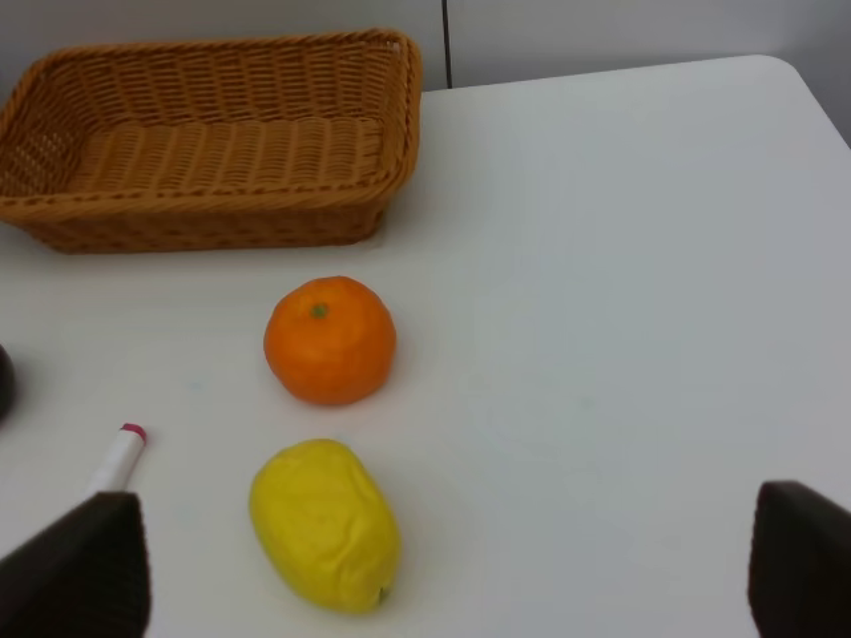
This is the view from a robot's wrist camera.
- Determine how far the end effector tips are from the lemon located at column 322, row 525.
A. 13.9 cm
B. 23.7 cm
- B. 23.7 cm
